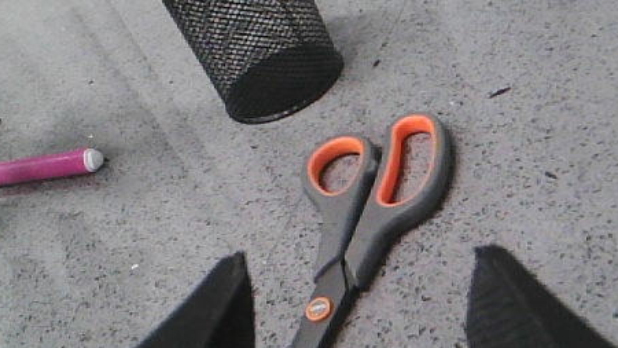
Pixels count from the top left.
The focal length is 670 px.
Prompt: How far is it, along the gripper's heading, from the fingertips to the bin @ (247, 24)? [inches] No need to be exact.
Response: 11 inches

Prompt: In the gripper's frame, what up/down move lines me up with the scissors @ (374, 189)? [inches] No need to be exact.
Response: Down: 3 inches

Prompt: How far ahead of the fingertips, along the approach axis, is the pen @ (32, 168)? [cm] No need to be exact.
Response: 31 centimeters

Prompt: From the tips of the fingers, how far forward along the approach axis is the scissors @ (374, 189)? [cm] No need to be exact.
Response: 18 centimeters

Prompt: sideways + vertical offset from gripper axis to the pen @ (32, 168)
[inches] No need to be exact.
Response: Left: 8 inches, then down: 5 inches

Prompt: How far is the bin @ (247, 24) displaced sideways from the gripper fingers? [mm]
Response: Left: 63 millimeters

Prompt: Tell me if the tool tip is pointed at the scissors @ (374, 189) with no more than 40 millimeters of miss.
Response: No

